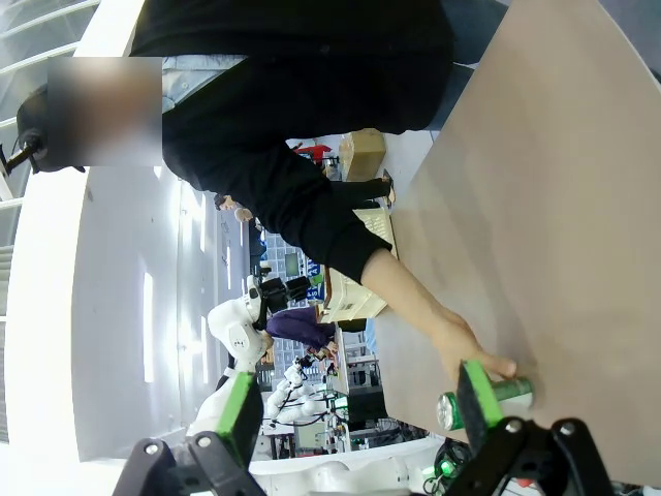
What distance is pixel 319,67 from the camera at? 58.1 cm
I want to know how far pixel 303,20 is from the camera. 50.8 cm
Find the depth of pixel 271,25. 49.9 cm
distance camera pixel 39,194 196.4 cm
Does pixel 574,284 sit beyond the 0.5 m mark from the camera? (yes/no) no
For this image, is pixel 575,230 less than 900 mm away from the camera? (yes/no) yes
